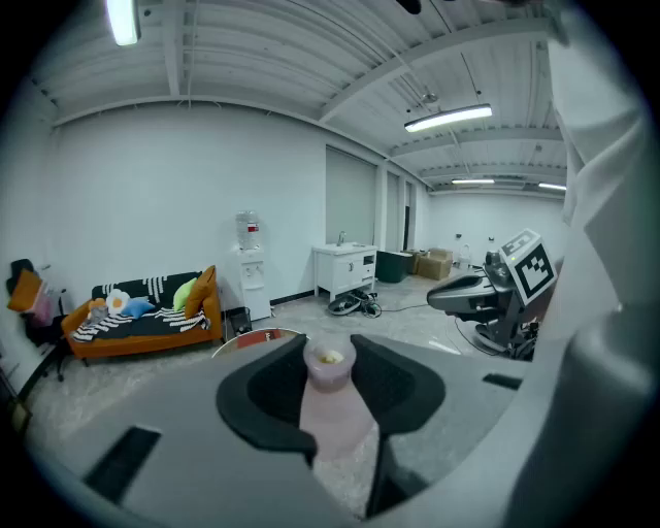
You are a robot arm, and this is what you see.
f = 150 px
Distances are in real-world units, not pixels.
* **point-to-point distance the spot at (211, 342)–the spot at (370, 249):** 2.54 m
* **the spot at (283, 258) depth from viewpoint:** 2.17 m
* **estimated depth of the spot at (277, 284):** 2.18 m
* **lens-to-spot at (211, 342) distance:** 1.29 m
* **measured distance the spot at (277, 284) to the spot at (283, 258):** 0.38 m
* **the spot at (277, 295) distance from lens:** 2.20 m
